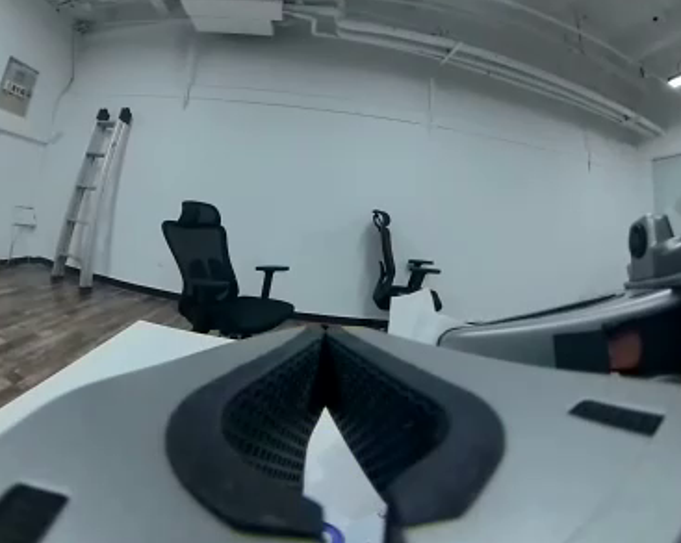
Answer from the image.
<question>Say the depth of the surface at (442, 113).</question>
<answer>roughly 96.9 inches</answer>
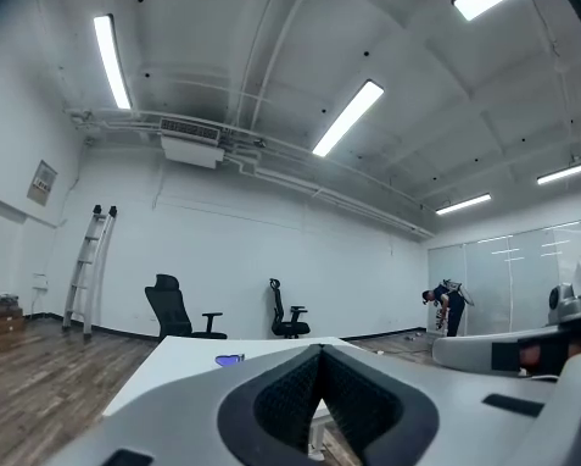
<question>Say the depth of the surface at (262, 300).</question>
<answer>roughly 109.8 inches</answer>
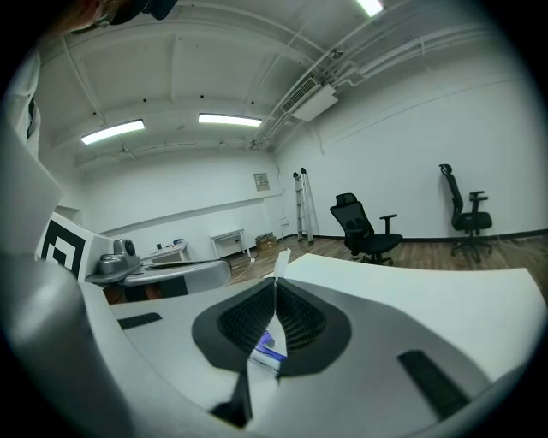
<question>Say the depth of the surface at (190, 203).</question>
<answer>roughly 110.6 inches</answer>
